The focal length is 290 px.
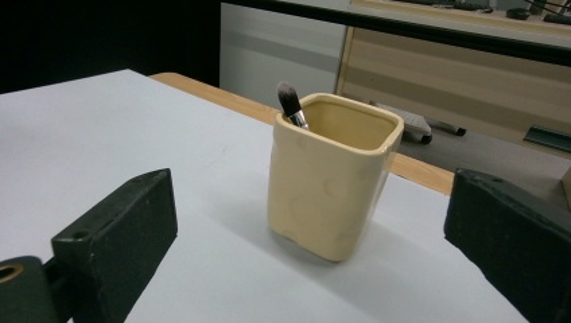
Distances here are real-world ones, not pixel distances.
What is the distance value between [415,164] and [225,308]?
320mm

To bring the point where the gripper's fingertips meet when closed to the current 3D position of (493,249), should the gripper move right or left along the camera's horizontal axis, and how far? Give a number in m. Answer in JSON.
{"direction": "right", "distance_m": 0.043}

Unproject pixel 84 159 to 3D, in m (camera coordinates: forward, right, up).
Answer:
(0.325, -0.224, 0.002)

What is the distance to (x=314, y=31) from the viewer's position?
1.40 metres

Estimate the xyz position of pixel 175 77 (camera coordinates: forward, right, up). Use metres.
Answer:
(0.640, -0.239, 0.184)

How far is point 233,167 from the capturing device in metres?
0.34

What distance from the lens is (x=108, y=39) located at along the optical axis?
41.86 inches

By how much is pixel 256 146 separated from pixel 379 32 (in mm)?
1128

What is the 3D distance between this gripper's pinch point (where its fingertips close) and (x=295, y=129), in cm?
8.4

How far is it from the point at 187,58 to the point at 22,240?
4.329 ft

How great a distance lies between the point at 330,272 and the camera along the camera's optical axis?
0.23 m

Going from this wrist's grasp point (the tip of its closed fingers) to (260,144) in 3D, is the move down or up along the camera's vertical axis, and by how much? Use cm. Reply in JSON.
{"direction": "up", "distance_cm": 2.8}

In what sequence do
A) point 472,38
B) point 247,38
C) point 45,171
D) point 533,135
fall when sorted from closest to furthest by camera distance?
1. point 45,171
2. point 472,38
3. point 533,135
4. point 247,38

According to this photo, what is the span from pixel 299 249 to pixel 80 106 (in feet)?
1.31

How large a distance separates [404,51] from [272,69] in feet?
2.27

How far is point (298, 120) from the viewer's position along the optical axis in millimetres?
217

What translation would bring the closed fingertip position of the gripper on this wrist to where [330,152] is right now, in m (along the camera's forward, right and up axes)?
(0.071, 0.020, 0.012)

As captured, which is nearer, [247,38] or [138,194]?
[138,194]

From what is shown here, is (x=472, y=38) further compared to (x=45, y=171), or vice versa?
(x=472, y=38)

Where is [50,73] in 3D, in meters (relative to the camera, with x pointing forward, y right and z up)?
(0.949, -0.766, 0.287)

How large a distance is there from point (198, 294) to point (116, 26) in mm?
1187

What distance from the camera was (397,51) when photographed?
1.26 m

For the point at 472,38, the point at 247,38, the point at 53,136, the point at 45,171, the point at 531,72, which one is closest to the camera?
the point at 45,171

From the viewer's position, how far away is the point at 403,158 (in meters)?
0.42

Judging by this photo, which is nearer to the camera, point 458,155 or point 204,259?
point 204,259

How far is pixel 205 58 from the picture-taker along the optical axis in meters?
1.51

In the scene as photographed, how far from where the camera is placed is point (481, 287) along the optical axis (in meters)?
0.23
